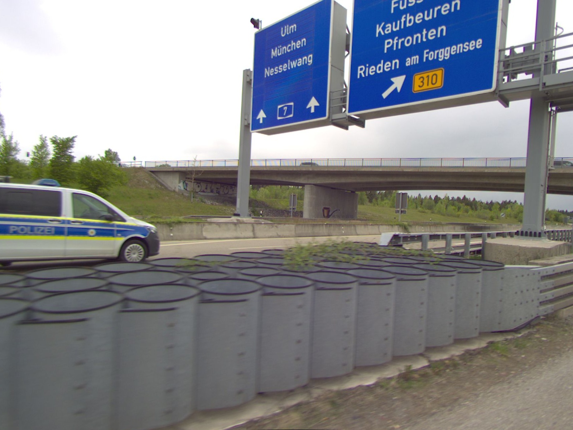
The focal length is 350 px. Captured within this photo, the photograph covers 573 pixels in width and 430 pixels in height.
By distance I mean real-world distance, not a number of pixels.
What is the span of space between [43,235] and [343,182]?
150 feet

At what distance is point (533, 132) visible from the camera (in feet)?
34.9

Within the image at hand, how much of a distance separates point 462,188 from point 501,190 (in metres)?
5.29

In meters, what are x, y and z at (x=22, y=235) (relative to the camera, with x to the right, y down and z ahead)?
(-5.57, 0.42, 7.61)

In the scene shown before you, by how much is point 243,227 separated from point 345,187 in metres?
38.7

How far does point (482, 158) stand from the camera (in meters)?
42.1

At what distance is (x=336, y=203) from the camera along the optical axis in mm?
57022

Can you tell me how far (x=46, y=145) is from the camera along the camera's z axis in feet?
165

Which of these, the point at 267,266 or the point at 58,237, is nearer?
the point at 267,266

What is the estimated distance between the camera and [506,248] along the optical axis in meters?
9.22

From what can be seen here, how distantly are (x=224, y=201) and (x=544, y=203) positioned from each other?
186 feet

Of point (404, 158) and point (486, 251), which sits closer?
point (486, 251)

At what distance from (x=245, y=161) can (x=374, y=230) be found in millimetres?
14058

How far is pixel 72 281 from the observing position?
292 inches

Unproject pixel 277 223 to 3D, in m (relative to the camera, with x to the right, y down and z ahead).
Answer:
(-0.60, 0.54, 22.48)

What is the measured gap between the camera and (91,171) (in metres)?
42.5

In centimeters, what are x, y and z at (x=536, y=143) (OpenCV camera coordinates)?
(765, -210, 1057)

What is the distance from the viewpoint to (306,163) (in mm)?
51496

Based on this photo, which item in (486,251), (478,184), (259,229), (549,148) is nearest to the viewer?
(486,251)

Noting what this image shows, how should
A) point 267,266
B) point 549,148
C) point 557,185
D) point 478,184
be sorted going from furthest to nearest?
1. point 478,184
2. point 557,185
3. point 549,148
4. point 267,266

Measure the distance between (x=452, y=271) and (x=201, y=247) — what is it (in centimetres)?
1200

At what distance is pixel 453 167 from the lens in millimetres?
43308

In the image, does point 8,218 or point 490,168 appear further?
point 490,168
